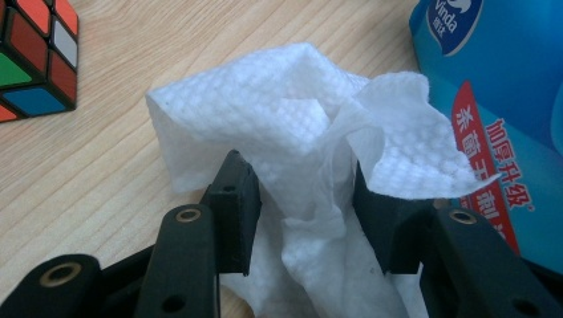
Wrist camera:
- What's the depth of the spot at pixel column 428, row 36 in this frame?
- Its depth is about 12.1 centimeters.
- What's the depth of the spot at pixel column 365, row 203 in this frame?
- Its depth is about 8.4 centimeters.
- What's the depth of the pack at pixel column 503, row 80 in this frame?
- Its depth is about 8.2 centimeters.
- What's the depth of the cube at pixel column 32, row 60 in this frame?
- Its depth is about 9.8 centimeters.
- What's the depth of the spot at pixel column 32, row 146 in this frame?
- Its depth is about 11.4 centimeters.
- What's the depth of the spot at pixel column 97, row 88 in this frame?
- Its depth is about 12.6 centimeters.
